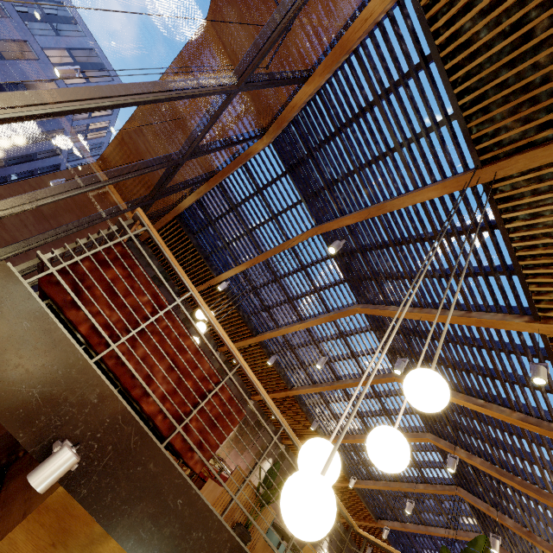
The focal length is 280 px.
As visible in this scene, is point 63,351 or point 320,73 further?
point 320,73

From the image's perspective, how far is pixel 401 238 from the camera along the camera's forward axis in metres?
5.80

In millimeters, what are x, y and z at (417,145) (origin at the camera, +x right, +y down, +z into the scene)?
(2305, -2136, 4512)

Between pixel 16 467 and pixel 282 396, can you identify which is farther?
pixel 282 396

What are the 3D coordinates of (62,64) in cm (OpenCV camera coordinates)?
(-2329, -2310, 3011)

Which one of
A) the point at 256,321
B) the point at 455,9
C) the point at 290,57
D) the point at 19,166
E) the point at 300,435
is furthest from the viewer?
the point at 19,166

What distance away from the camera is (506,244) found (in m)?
4.21

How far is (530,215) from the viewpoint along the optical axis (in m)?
3.96

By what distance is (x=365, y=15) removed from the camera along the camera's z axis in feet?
12.8

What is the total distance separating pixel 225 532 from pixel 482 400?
22.1ft

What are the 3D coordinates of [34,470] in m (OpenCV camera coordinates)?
(-1.58, 1.27, 1.81)

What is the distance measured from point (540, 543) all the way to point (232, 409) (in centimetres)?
1107

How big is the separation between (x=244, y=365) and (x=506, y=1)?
500 cm

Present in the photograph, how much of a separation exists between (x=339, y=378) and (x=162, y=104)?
10535 millimetres

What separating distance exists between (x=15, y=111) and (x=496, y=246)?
614 cm

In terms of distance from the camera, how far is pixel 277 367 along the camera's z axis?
427 inches

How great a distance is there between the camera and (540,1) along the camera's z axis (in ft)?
9.05

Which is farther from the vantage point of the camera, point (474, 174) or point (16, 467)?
point (16, 467)

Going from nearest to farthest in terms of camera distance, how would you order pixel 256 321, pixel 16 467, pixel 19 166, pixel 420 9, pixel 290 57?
1. pixel 420 9
2. pixel 16 467
3. pixel 290 57
4. pixel 256 321
5. pixel 19 166

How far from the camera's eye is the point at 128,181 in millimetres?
9812

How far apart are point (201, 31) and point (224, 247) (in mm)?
5674

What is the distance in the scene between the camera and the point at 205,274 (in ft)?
33.1

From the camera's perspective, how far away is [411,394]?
1278 mm
